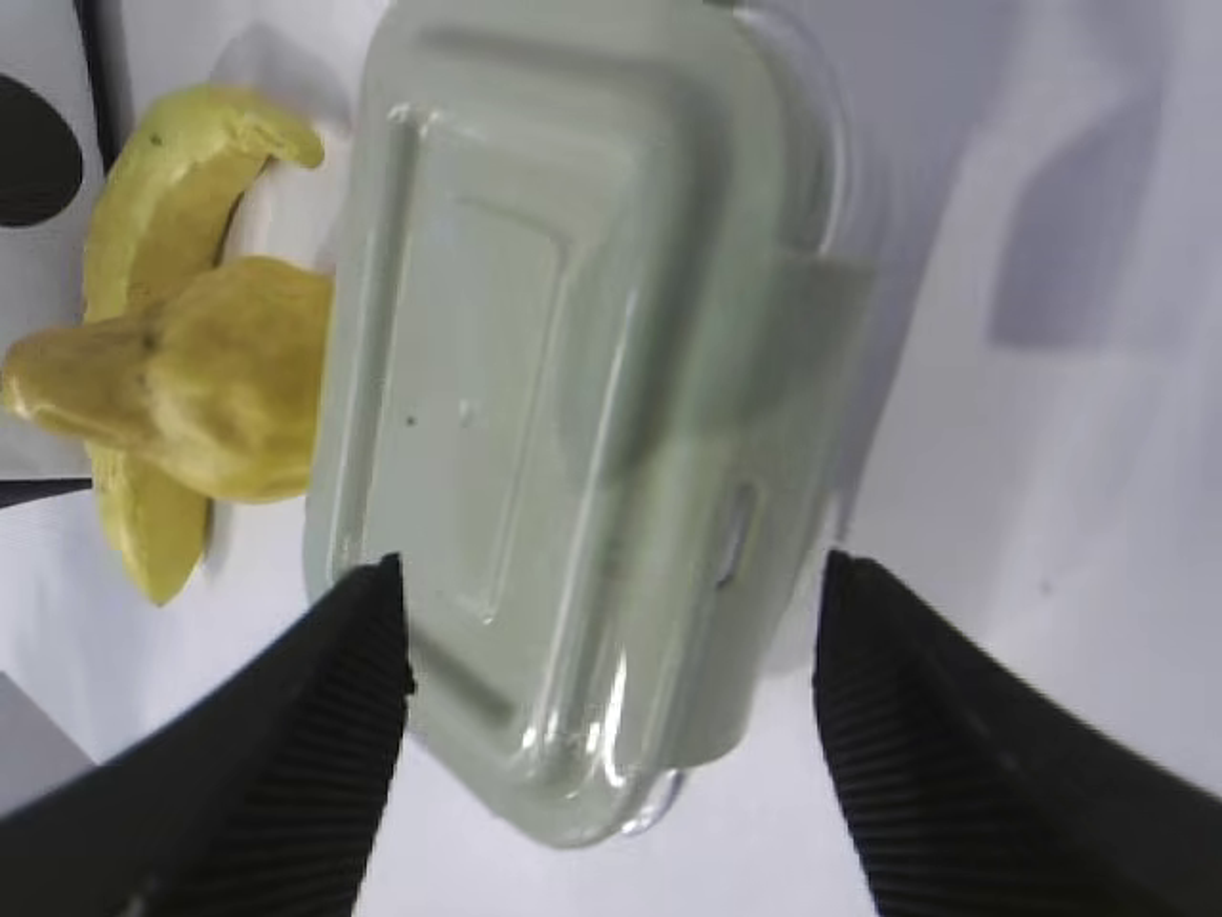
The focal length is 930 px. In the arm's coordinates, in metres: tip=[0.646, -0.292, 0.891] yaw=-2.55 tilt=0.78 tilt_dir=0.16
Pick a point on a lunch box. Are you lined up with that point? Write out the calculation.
Lunch box: at (571, 344)
Where the gripper would land if lowered vertically: (713, 578)
Gap right in the image ≈ -0.023 m
Gap up in the image ≈ 0.034 m
Image right, in the arm's axes = (cos(yaw), sin(yaw)) = (cos(-2.55), sin(-2.55)) = (-0.830, -0.558)
Image up, in the arm's axes = (-sin(yaw), cos(yaw)) = (0.558, -0.830)
Move = gap right × image right + gap up × image up = -0.023 × (-0.830, -0.558) + 0.034 × (0.558, -0.830) = (0.038, -0.015) m
Goal = tip + move = (0.646, -0.292) + (0.038, -0.015) = (0.684, -0.307) m
Length of the move = √(0.038² + (-0.015)²) = 0.041 m
Lined up (within 0.02 m)? 0.041 ≥ 0.02, so no
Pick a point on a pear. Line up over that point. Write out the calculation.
Pear: at (193, 381)
Where the gripper would land if lowered vertically: (713, 578)
Gap right in the image ≈ -0.156 m
Gap up in the image ≈ 0.021 m
Image right, in the arm's axes = (cos(yaw), sin(yaw)) = (cos(-2.55), sin(-2.55)) = (-0.830, -0.558)
Image up, in the arm's axes = (-sin(yaw), cos(yaw)) = (0.558, -0.830)
Move = gap right × image right + gap up × image up = -0.156 × (-0.830, -0.558) + 0.021 × (0.558, -0.830) = (0.141, 0.070) m
Goal = tip + move = (0.646, -0.292) + (0.141, 0.070) = (0.787, -0.222) m
Length of the move = √(0.141² + 0.070²) = 0.157 m
Lined up before the move (within 0.02 m)? 0.157 ≥ 0.02, so no
